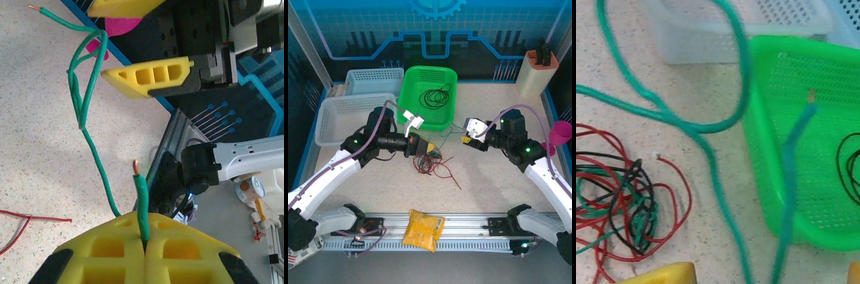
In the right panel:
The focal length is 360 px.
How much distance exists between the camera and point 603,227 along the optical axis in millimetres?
339

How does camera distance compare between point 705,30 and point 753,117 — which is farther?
point 705,30

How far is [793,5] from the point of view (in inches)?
21.45

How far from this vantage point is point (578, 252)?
0.322 meters

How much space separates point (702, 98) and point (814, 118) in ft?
0.551

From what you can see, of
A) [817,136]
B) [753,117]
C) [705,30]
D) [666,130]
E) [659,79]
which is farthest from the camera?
[817,136]

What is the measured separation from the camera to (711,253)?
365 millimetres

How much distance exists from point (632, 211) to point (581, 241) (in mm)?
50

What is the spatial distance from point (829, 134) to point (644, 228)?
0.990ft

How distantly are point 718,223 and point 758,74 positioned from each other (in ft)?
0.625

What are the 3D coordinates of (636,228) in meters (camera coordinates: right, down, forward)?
(-0.071, 0.077, 0.332)

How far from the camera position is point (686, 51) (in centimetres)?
44.2

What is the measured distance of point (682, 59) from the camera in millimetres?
462

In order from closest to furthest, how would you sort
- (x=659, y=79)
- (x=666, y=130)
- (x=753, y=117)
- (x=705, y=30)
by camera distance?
(x=753, y=117), (x=705, y=30), (x=666, y=130), (x=659, y=79)

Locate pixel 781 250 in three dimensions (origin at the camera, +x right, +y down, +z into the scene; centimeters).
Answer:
(6.7, 11.5, 37.6)

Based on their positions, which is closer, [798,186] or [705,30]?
[705,30]

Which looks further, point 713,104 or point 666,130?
point 713,104

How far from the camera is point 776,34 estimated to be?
0.428 meters

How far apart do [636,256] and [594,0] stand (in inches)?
13.51

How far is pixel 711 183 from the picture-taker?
40.9 centimetres

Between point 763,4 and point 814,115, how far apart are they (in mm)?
216

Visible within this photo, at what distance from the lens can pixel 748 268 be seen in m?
0.366

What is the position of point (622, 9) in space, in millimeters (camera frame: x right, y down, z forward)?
(-127, -178, 506)
